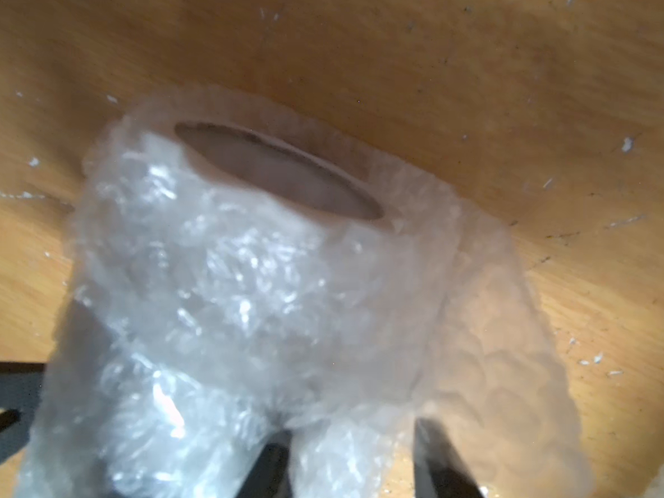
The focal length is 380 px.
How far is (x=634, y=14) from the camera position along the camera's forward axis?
10.6 cm

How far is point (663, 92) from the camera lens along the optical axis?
110 mm

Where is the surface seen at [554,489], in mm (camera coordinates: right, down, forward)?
(89, 89, 152)

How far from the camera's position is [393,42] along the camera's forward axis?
0.121 metres

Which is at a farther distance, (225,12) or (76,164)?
(76,164)

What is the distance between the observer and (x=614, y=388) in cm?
14.1

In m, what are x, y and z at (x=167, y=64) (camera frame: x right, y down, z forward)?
(-0.060, -0.063, 0.138)

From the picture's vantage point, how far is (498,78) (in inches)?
4.65

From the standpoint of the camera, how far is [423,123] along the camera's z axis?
12.7 centimetres

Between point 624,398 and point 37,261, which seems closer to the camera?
point 624,398

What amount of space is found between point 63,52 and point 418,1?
0.133 meters

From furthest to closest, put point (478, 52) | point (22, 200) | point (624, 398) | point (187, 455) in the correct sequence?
point (22, 200)
point (624, 398)
point (478, 52)
point (187, 455)

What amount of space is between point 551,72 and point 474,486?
11.1 centimetres

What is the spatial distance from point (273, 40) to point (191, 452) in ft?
0.384

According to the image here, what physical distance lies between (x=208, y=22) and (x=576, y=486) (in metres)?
0.217

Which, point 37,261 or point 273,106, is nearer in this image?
point 273,106

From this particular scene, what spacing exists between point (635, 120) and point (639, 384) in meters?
0.091

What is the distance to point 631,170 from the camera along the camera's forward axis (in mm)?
119

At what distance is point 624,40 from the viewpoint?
0.356 ft

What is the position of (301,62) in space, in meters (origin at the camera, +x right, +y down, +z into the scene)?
(-0.010, -0.060, 0.128)

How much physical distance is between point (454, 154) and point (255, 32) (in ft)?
0.261

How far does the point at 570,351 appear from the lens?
5.53 inches

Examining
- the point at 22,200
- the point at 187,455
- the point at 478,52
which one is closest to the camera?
the point at 187,455
